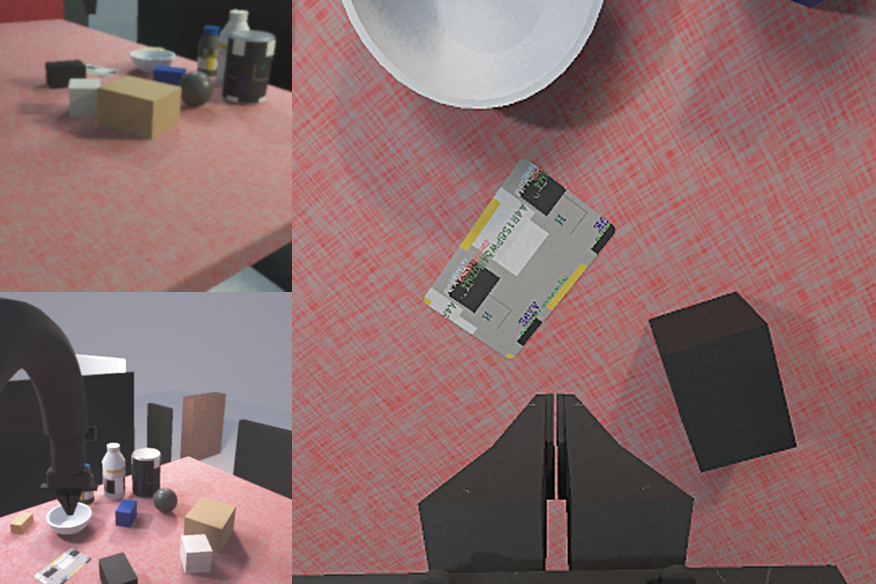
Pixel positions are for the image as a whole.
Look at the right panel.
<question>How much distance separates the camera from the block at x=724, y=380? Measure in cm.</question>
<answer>20.0 cm.</answer>
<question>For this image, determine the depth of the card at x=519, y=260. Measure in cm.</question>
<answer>21.8 cm.</answer>
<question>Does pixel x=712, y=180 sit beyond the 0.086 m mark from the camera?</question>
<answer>Yes.</answer>
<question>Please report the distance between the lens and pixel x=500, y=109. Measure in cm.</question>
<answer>19.6 cm.</answer>
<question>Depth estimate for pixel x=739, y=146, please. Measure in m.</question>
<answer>0.204 m.</answer>
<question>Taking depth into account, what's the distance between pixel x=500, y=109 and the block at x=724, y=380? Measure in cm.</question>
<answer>14.9 cm.</answer>
